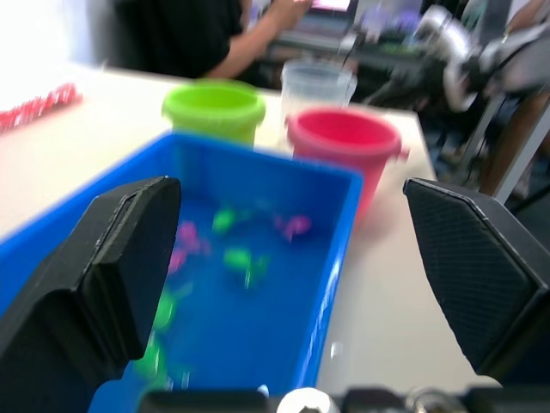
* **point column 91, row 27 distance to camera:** 35.0in
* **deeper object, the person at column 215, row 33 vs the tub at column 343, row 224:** The person
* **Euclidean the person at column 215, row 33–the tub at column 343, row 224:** 33.3in
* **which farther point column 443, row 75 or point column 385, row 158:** Point column 443, row 75
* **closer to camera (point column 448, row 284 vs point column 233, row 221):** Point column 448, row 284
